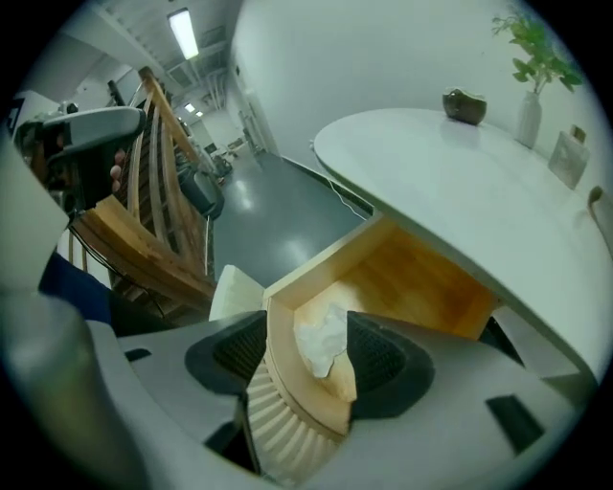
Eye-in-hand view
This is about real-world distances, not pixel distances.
The estimated distance from the point at (322, 281) to the point at (237, 266) is 40.8 inches.
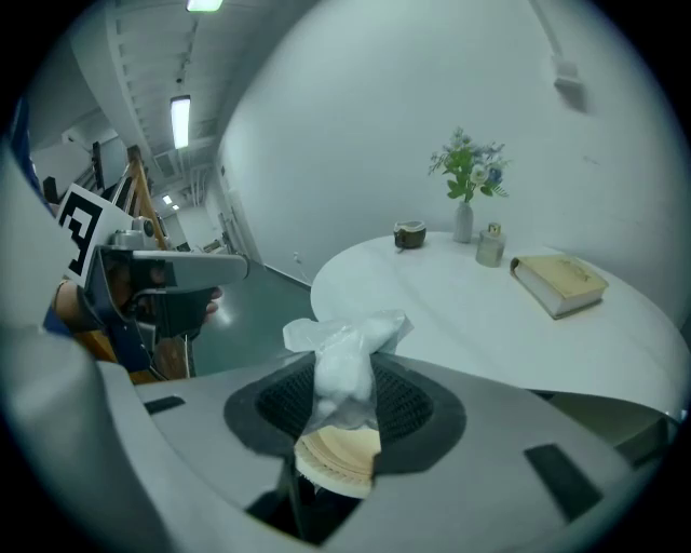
The estimated distance from the point at (431, 231) to the point at (280, 239) is 58.8 inches.
